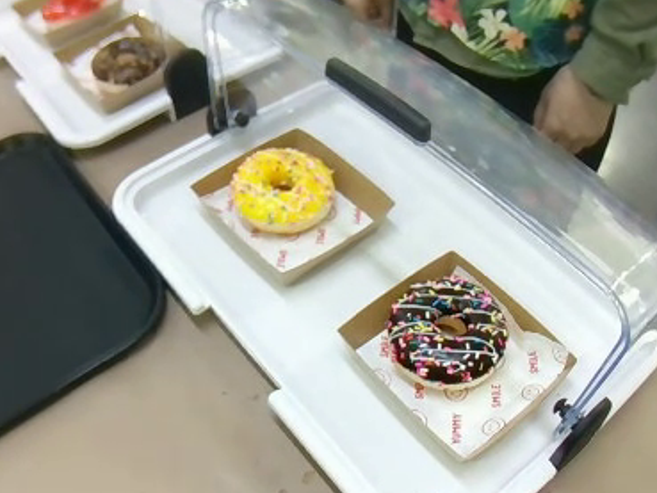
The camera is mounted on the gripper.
[request] How far into the scene is the spot at (36, 40), counting from the camera? Report lengths in centimeters. A rough figure will do. Number only.
[reply] 82
[request] Can you tell how far the spot at (583, 111) is from the camera? Report lengths in centimeters. A rough figure will do. Number only.
[reply] 72
[request] Tell me how far into the scene the spot at (381, 196) sits, measured from the camera. Report lengths in centimeters. A rough figure will do. Number only.
[reply] 58
[request] What depth does the camera see the spot at (552, 449) at? Report lengths in centimeters. A rough figure will do. Number only.
[reply] 43
[request] Depth to the spot at (273, 40), please. Report lengths in centimeters. A rough figure will do. Number only.
[reply] 49
[request] Depth to the spot at (535, 109), please. Report lengths in centimeters. A rough figure will do. Number only.
[reply] 85
[request] Checking: how far is the spot at (164, 301) from my camera right now? Report lengths in centimeters. A rough figure will do. Number only.
[reply] 53
